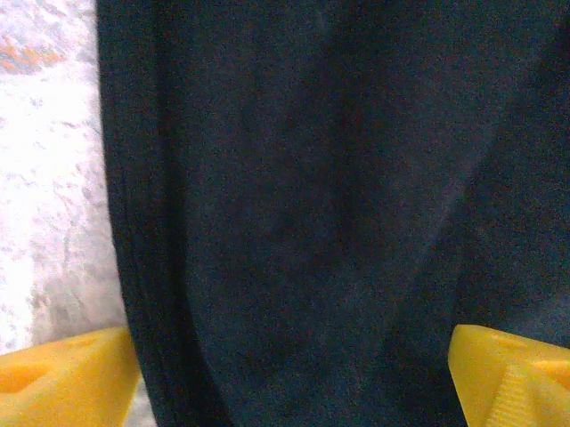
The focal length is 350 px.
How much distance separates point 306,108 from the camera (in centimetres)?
9.8

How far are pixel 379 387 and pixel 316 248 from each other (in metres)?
0.046

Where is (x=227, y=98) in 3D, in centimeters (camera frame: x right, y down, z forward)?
(-1.6, -3.0, 9.1)

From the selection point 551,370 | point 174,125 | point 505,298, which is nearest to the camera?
point 551,370

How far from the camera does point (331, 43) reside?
0.098 m

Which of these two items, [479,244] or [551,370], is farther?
[479,244]

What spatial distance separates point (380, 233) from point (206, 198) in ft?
0.167

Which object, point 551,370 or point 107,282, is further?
point 107,282

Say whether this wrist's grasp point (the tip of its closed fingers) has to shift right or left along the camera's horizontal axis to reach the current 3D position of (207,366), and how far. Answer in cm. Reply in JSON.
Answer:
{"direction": "left", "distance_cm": 2.3}

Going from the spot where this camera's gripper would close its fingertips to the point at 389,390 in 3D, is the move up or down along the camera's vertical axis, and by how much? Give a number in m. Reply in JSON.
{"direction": "down", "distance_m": 0.018}

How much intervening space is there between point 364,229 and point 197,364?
0.060 metres

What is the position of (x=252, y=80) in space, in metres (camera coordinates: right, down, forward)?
(-0.010, -0.036, 0.093)

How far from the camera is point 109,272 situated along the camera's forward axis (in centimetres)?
9.1

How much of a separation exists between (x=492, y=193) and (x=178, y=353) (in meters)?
0.106

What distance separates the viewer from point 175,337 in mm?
90

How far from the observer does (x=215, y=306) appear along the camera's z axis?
0.092 metres

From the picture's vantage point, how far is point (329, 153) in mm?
101

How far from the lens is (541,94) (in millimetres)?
117

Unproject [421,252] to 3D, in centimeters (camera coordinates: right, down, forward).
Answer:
(3.9, 1.1, 10.4)

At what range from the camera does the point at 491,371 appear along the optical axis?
0.247ft

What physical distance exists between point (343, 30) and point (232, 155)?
1.90 inches

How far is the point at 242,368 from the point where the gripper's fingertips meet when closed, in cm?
1.6

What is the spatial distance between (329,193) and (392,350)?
0.051m

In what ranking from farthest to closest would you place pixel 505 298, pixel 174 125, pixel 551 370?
pixel 505 298 → pixel 174 125 → pixel 551 370

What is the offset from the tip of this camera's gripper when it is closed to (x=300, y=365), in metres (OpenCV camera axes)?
(0.002, 0.008, 0.006)

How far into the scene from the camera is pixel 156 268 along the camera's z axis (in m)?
0.088
